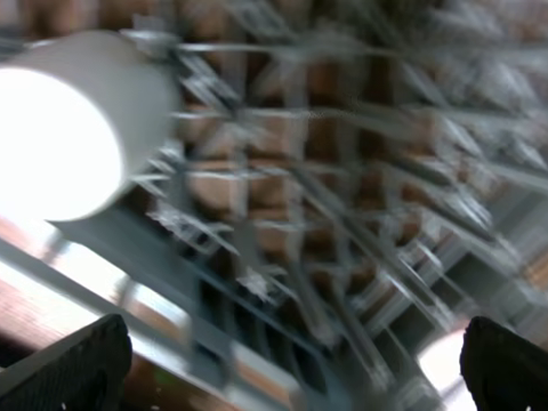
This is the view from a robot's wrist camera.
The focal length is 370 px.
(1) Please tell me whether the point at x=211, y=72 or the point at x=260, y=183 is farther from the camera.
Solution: The point at x=260, y=183.
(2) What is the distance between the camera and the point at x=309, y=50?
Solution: 22.4 cm.
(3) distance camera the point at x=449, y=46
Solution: 24.1 cm.
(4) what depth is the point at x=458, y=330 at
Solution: 26.3 cm.
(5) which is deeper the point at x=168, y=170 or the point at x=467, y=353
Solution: The point at x=168, y=170.
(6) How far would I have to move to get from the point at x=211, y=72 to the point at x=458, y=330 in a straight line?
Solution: 24.4 cm.
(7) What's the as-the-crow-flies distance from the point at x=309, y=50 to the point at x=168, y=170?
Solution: 11.4 cm.
